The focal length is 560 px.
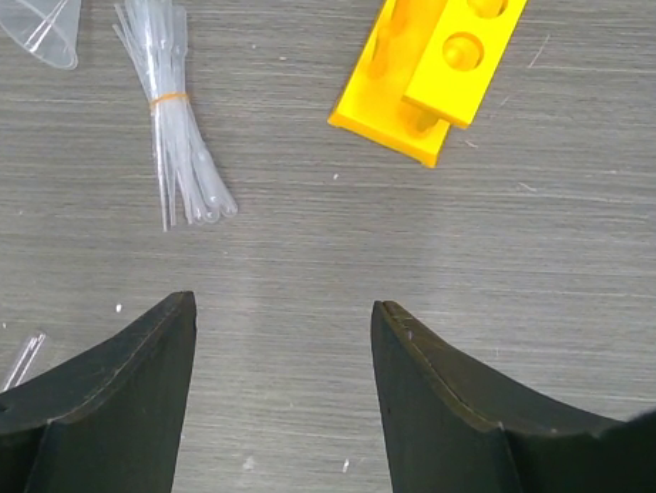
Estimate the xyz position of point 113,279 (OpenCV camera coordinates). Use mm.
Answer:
(-147, 23, 371)

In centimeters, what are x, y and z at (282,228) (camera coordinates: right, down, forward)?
(-3.1, -1.2, 37.9)

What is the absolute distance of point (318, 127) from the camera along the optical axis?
1.262ft

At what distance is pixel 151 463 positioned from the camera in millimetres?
105

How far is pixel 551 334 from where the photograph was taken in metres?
0.382

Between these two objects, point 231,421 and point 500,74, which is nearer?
point 231,421

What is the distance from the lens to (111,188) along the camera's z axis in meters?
0.375

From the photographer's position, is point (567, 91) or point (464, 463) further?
point (567, 91)

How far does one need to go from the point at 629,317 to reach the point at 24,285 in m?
0.411

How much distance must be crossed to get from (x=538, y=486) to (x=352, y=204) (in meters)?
0.332

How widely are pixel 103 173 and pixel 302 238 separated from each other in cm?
14.5

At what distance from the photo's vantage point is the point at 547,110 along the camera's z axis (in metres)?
0.392

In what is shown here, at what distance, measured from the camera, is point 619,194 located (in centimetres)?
39.1

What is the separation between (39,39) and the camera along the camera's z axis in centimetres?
37.2

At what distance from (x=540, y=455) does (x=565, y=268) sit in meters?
0.363

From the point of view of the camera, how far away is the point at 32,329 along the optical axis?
36.7 centimetres

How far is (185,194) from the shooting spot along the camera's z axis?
13.91 inches

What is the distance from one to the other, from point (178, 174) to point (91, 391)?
28.7 centimetres

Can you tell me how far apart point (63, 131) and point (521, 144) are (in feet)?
1.041

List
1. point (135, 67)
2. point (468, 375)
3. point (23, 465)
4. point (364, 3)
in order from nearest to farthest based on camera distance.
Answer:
point (23, 465), point (468, 375), point (135, 67), point (364, 3)

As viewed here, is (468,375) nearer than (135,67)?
Yes

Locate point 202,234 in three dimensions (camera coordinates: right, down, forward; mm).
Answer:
(-86, -8, 376)

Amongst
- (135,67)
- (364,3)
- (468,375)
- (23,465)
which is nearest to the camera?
(23,465)
